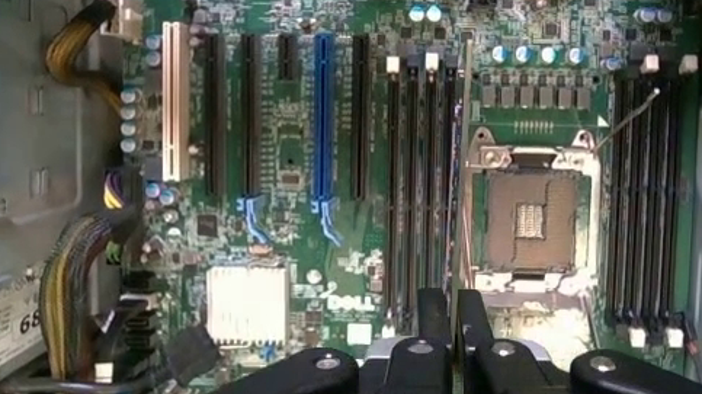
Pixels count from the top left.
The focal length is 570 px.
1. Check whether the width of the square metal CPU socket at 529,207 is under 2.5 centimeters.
no
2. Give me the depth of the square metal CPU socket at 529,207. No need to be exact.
approximately 32 centimeters
